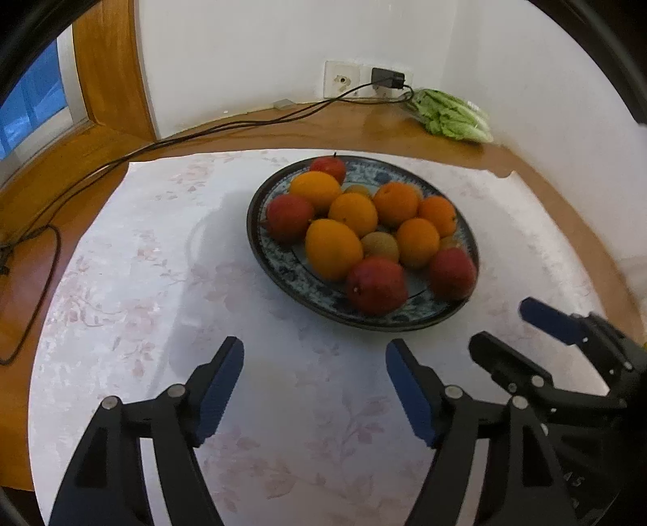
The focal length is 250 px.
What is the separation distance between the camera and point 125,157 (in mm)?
275

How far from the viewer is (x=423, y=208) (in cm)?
16.2

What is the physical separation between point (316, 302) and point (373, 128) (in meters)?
0.346

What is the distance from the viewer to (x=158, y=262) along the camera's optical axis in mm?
159

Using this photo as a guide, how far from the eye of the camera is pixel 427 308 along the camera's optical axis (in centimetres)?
13.9

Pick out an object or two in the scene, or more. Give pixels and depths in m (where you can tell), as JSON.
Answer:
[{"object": "wall plug", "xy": [387, 77], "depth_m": 0.369}, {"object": "black cable", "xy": [243, 124]}, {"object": "blue patterned plate", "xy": [282, 267], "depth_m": 0.150}, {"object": "bagged lettuce", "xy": [452, 115], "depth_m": 0.348}]

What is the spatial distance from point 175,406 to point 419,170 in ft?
1.023

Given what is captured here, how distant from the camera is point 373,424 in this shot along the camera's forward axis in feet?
0.361

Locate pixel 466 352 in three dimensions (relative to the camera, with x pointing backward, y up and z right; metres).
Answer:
(-0.134, -0.049, 0.101)

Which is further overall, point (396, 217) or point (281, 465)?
point (396, 217)

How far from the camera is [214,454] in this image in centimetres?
9.5

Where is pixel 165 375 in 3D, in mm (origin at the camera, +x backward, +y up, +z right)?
(-115, -56, -83)

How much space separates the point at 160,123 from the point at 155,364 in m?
0.384

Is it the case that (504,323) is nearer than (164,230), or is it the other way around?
(504,323)

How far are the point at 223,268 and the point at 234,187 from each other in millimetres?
97

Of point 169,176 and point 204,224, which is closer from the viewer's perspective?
point 204,224

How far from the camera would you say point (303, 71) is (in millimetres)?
351

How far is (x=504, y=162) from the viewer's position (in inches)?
13.99
